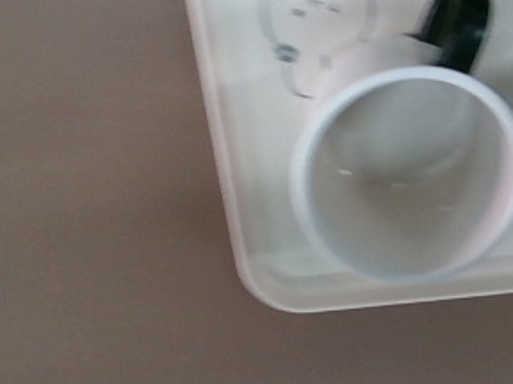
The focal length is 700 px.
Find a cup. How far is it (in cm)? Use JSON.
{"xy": [409, 157], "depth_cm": 37.0}
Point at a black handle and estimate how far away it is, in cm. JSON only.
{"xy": [458, 17], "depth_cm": 27.4}
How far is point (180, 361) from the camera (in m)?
0.419
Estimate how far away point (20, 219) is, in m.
0.379
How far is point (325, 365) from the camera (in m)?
0.422
